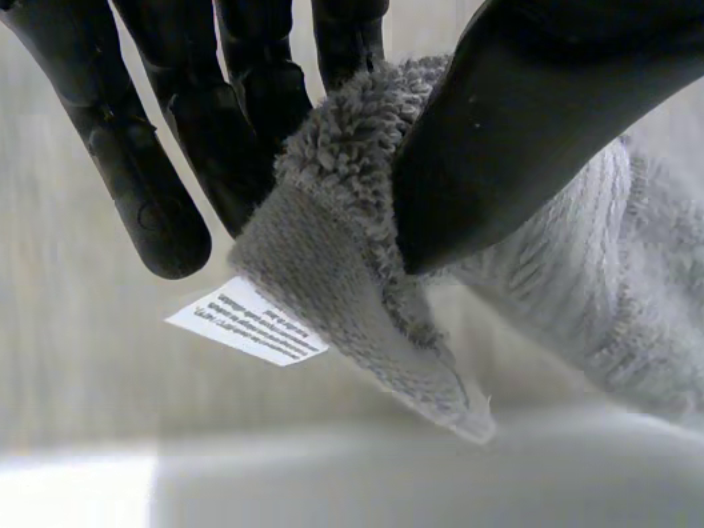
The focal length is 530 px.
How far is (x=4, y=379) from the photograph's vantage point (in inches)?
20.16

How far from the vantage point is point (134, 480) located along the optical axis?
51.8 centimetres

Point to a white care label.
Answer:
(250,322)

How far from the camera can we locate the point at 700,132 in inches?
26.29

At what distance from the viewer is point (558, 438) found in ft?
2.081

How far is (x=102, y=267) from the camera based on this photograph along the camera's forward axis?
0.522m

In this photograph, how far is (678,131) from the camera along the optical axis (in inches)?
25.99

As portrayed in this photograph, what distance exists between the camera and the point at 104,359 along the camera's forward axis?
53.2 centimetres

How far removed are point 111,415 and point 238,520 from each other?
18.6 cm

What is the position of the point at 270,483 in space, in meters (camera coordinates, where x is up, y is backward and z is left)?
(-0.220, -0.517, 0.082)

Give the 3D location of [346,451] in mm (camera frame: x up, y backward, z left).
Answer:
(-211, -587, 7)

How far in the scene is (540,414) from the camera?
65.7cm

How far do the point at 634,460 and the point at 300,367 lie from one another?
38.1 cm

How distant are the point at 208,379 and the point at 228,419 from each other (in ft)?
0.167

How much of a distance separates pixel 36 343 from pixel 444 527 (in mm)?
433
